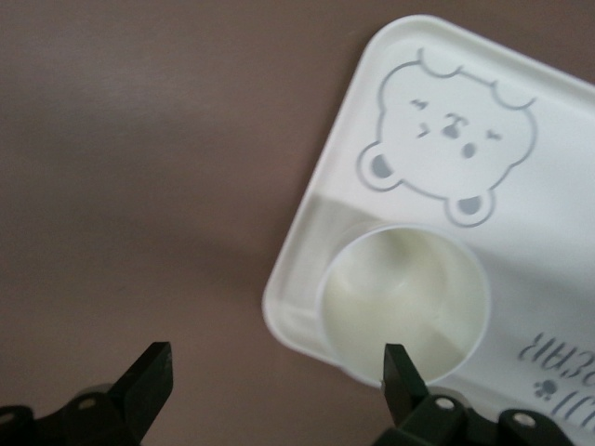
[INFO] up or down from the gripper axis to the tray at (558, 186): Up
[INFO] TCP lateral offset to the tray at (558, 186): Right by 18 cm
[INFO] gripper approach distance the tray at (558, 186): 7 cm
